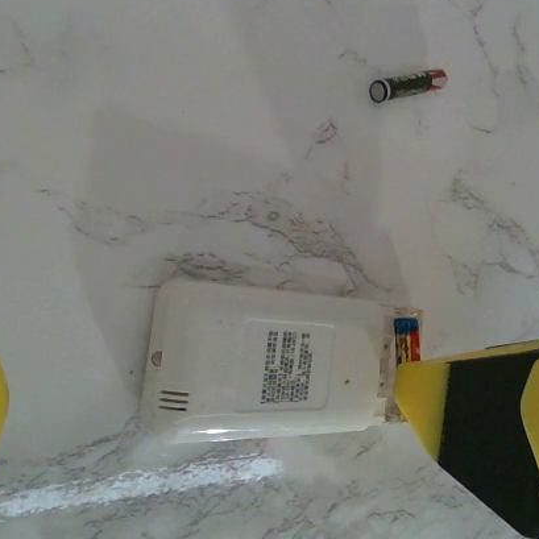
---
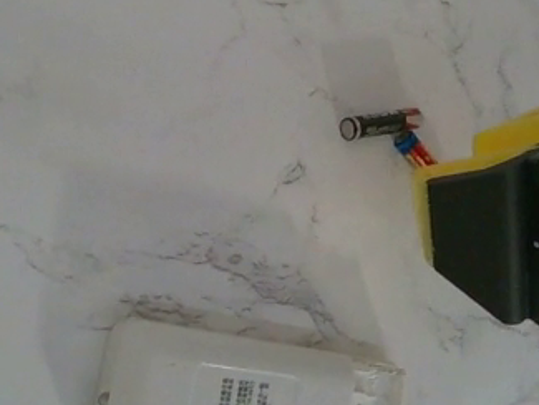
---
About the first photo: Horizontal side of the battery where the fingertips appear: left
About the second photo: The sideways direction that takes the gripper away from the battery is left.
